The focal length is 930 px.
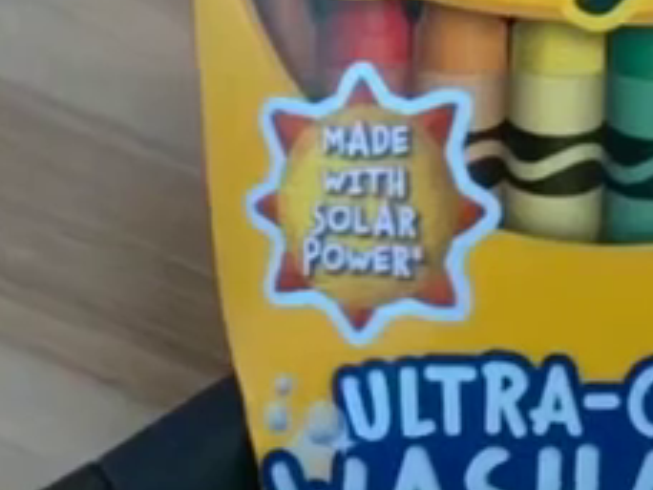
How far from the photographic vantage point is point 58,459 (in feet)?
0.405

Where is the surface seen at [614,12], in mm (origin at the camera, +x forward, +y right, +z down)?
(67, 22, -17)

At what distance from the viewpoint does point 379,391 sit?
0.246ft

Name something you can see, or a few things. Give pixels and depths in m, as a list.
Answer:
- crayon box (605,247): 0.070 m

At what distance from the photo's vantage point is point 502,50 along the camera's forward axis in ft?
0.228

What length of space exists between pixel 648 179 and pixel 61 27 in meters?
0.073

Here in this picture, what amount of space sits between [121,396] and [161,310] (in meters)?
0.012

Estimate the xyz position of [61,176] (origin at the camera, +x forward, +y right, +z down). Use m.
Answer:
(0.116, -0.031, -0.008)

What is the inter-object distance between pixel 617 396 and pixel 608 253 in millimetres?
11

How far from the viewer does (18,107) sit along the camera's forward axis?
0.116 m

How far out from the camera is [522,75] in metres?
0.070

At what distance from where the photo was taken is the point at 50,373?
12.1cm

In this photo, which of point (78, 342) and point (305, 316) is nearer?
point (305, 316)

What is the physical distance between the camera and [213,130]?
0.077m

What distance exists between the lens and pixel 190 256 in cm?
11.5

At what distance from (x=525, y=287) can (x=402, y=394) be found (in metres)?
0.013

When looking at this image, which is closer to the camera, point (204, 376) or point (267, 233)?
point (267, 233)
